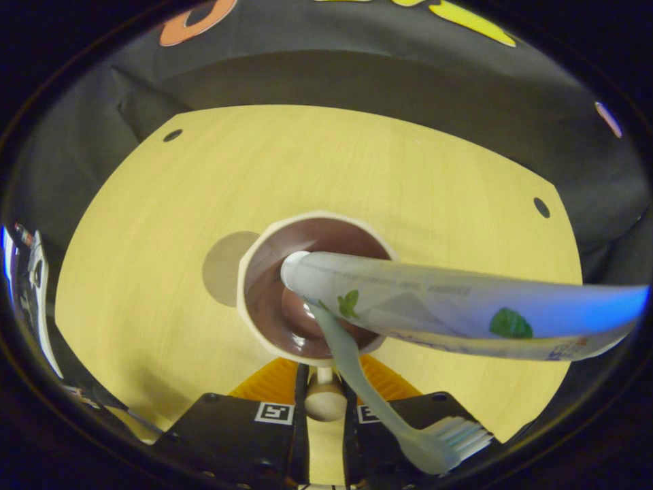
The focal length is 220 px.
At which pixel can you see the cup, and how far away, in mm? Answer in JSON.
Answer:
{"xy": [260, 327], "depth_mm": 89}

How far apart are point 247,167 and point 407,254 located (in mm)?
263

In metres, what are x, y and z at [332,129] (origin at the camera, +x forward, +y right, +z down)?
(0.334, 0.011, -0.229)

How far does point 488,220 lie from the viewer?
0.262 m

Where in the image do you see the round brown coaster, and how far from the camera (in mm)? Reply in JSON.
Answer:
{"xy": [224, 269], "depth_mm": 228}

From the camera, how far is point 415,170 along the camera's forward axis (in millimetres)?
296

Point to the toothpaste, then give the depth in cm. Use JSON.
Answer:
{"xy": [468, 309], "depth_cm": 3.8}

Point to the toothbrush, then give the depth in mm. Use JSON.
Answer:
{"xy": [366, 395], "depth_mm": 59}

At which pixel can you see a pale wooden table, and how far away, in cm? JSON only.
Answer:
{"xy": [366, 163], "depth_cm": 29.8}

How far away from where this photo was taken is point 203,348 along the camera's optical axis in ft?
0.619

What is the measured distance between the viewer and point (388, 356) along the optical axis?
0.191 meters

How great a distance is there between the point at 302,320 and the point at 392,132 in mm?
381

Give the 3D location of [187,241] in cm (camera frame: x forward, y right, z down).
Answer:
(24.2, -17.9, -0.6)

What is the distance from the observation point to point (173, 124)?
0.386 metres

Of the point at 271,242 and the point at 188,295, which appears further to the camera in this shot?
the point at 188,295

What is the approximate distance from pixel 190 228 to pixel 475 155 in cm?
51.1

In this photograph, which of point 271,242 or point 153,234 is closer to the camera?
point 271,242

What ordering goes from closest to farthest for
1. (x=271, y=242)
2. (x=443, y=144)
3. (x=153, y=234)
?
(x=271, y=242)
(x=153, y=234)
(x=443, y=144)

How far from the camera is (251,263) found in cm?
9.5

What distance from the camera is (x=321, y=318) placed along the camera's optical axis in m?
0.086

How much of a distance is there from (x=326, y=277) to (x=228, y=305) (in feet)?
0.592

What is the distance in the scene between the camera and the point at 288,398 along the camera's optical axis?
0.069 m
